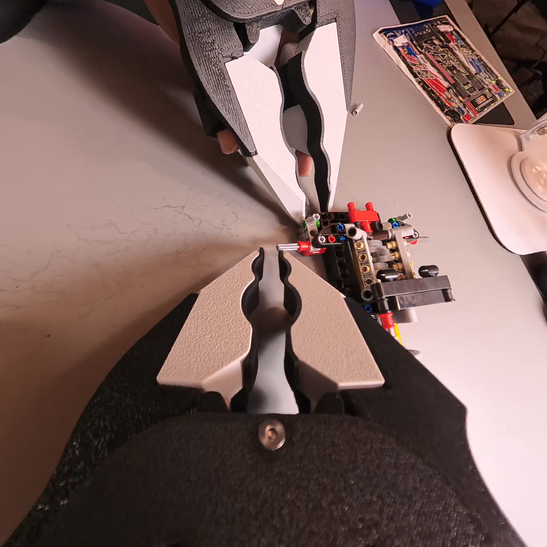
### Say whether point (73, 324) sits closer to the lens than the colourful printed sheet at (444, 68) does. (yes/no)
yes

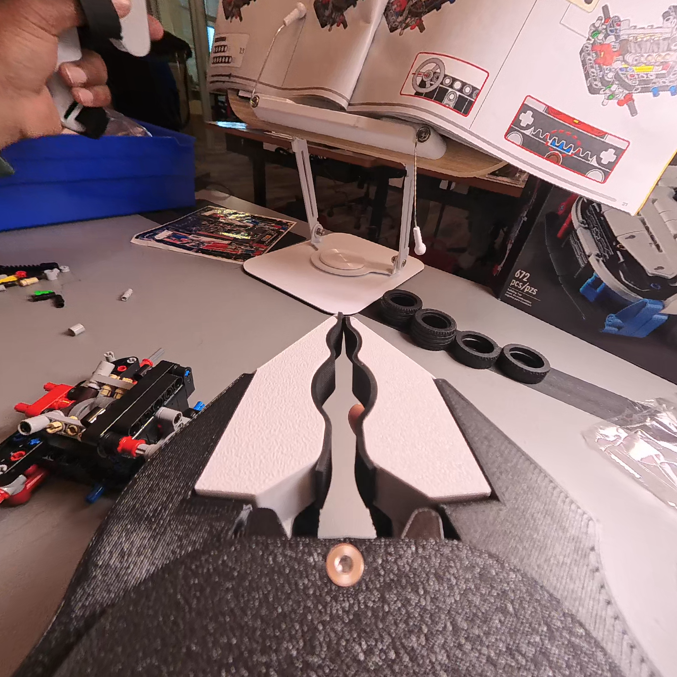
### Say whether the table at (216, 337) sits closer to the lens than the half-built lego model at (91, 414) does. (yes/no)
no

